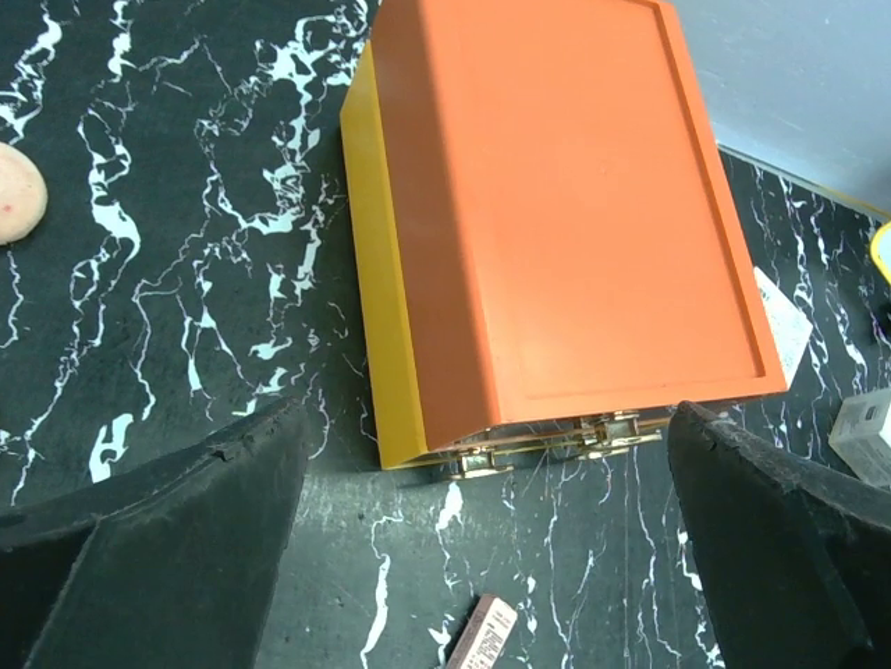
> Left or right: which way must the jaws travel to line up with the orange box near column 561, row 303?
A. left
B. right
B.
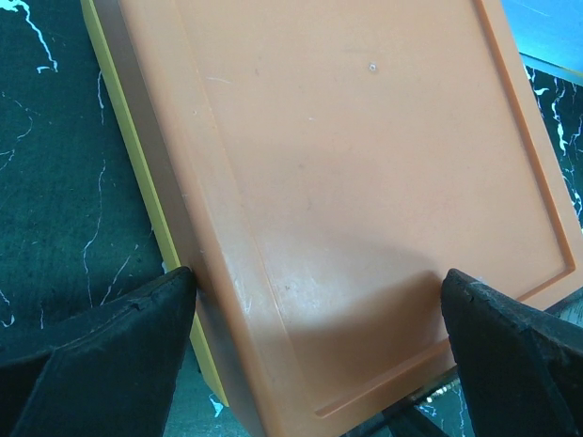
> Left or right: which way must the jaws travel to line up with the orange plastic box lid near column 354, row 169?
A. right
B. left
A.
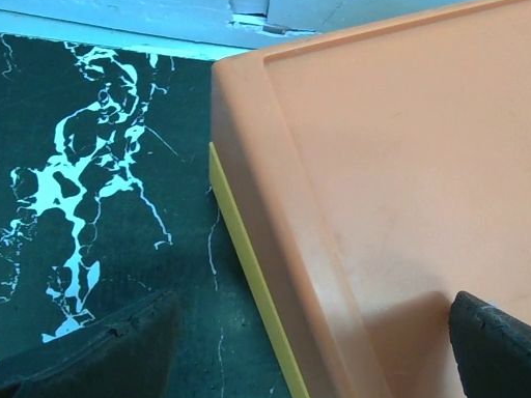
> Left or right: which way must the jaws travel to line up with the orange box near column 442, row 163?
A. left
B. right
B.
